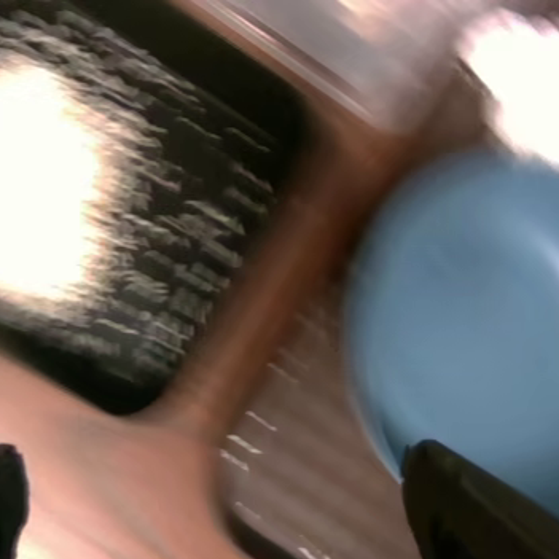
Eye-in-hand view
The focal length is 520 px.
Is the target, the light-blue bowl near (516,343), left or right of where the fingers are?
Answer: right
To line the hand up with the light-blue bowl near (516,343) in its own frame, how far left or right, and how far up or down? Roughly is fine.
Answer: 19 cm right / 10 cm down
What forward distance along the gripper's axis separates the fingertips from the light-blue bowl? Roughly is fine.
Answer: 20 cm
